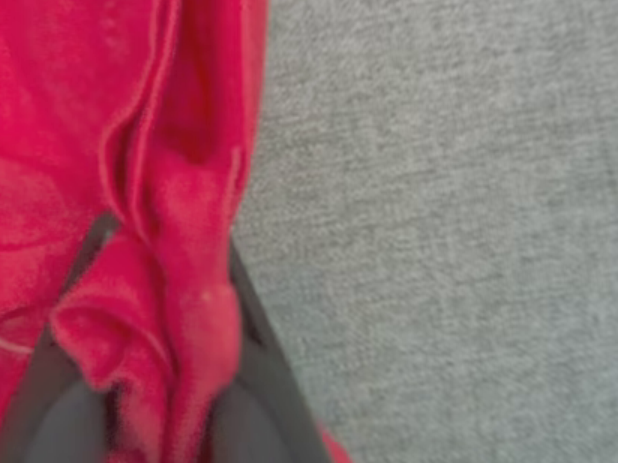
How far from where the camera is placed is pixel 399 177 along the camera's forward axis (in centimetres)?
12.3

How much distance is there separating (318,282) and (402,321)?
0.014 metres

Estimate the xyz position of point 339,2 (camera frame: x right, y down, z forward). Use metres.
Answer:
(0.005, -0.037, 0.119)

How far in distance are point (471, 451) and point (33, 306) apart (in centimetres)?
7.3

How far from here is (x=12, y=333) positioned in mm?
103

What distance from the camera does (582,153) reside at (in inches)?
5.06

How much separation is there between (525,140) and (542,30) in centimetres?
1.8

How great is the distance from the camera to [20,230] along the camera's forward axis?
102mm

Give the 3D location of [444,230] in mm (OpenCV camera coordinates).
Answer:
(21, -1, 125)

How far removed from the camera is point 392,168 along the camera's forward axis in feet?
0.402

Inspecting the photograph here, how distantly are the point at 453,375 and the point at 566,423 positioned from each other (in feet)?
0.063

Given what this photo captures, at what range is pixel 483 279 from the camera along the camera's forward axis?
12.6 cm

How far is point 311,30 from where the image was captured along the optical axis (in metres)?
0.119

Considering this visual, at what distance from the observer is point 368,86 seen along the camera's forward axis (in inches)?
4.76

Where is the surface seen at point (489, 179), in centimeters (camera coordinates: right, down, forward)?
(2.8, -0.9, 12.6)

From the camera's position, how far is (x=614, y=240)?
13.0 centimetres
